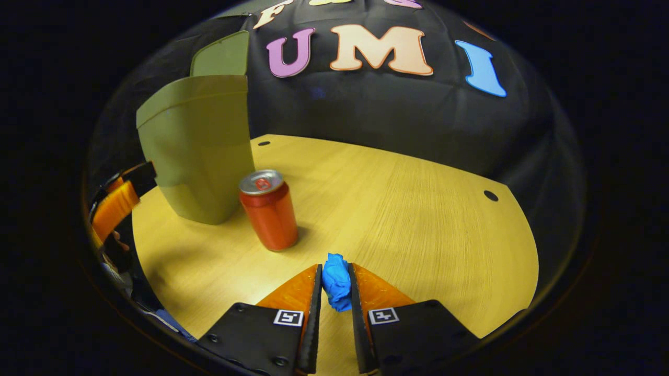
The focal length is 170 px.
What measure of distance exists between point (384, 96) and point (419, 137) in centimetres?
20.8

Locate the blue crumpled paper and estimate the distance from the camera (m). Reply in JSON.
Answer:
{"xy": [337, 282], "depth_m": 0.107}

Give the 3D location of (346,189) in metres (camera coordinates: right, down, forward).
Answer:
(0.026, -0.009, 0.383)

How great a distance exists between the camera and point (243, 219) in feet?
0.923

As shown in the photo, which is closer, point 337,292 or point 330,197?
point 337,292

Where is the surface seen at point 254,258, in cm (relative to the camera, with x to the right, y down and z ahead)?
(-12.1, 11.1, 20.9)

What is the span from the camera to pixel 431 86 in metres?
0.372

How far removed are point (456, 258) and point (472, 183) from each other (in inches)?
14.56

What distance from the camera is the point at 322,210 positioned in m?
0.315

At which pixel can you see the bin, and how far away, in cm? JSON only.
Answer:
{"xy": [199, 147], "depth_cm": 18.1}

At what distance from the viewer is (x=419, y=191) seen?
37.0 centimetres

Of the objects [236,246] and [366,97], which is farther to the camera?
[366,97]

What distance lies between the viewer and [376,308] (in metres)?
0.069

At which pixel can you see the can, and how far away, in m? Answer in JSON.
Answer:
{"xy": [267, 209], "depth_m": 0.179}

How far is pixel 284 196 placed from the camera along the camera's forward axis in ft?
0.620

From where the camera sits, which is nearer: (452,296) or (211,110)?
(452,296)

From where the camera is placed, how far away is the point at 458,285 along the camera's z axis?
0.493 feet

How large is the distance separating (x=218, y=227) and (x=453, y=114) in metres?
0.745

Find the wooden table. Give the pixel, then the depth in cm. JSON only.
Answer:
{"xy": [407, 209], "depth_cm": 31.3}

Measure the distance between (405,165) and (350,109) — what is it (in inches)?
12.75

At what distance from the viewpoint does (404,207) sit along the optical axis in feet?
1.044
